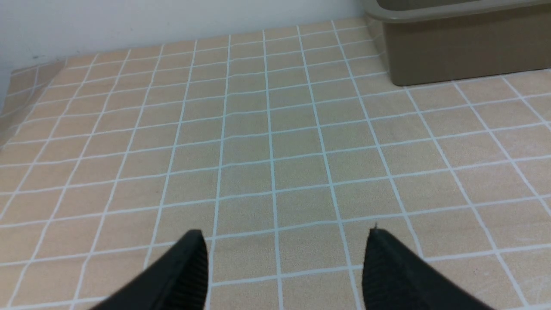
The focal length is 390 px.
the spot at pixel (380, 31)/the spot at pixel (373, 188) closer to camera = the spot at pixel (373, 188)
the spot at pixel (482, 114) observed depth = 36.6 centimeters
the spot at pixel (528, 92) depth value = 38.1 centimeters
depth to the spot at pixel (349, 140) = 36.3 centimeters
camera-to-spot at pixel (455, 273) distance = 25.7 centimeters
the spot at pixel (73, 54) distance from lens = 57.1 centimeters
